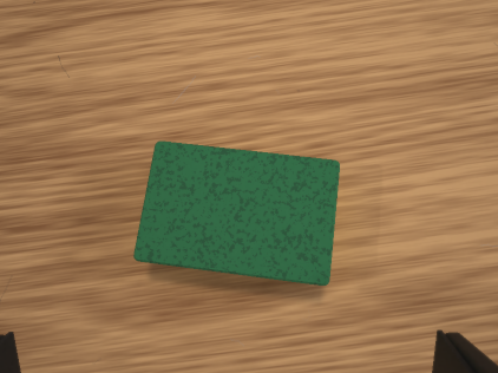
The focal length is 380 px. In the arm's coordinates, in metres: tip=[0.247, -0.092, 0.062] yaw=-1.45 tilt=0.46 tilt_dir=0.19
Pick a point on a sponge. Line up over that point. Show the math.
Sponge: at (240, 213)
Where the gripper would land: (253, 310)
Gap right in the image ≈ -0.005 m
Gap up in the image ≈ 0.050 m
Image right, in the arm's axes = (cos(yaw), sin(yaw)) = (cos(-1.45), sin(-1.45)) = (0.121, -0.993)
Image up, in the arm's axes = (-sin(yaw), cos(yaw)) = (0.993, 0.121)
Move = gap right × image right + gap up × image up = -0.005 × (0.121, -0.993) + 0.050 × (0.993, 0.121) = (0.049, 0.011) m
Target = tip + move = (0.247, -0.092) + (0.049, 0.011) = (0.296, -0.081) m
Length of the move = √(0.049² + 0.011²) = 0.050 m
Lined up before moving (within 0.02 m)? 0.050 ≥ 0.02, so no
